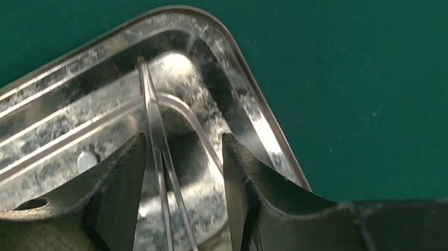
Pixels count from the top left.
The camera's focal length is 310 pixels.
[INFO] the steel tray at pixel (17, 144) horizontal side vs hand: left
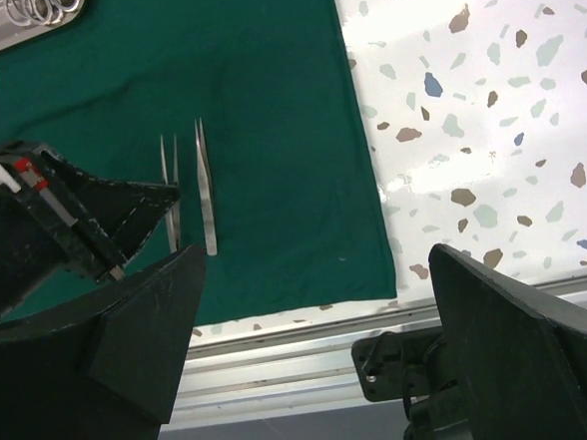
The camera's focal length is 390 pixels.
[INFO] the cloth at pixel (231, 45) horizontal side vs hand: left
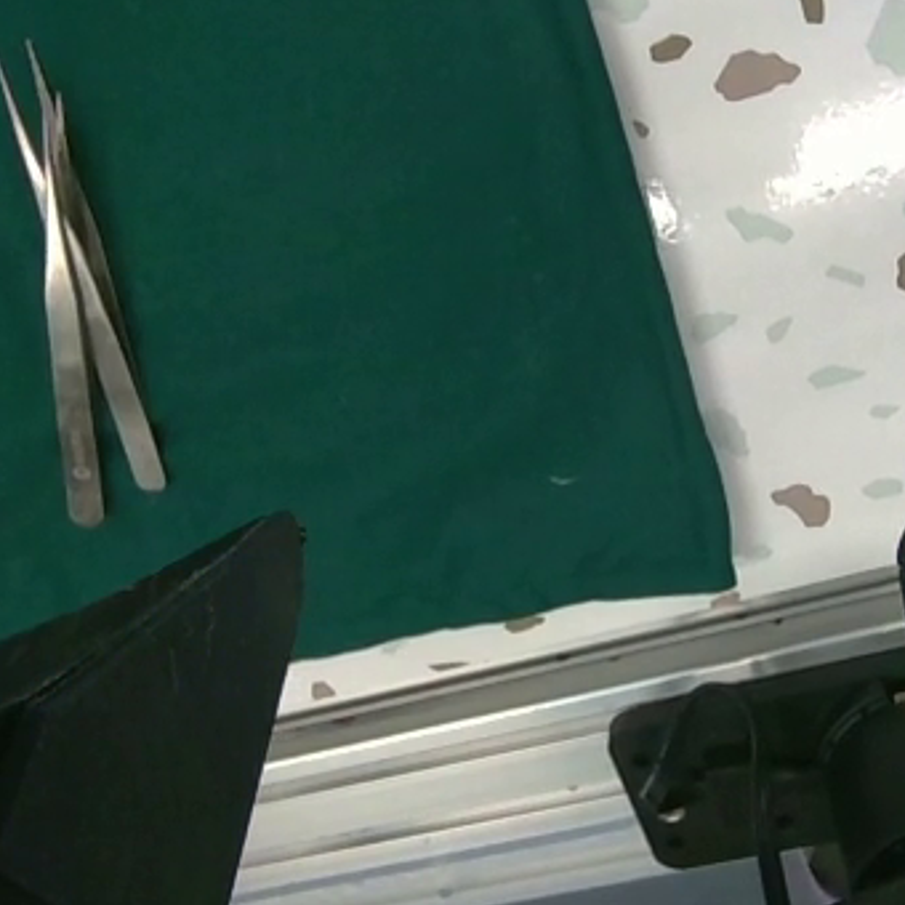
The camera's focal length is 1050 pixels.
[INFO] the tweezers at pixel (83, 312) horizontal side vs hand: left
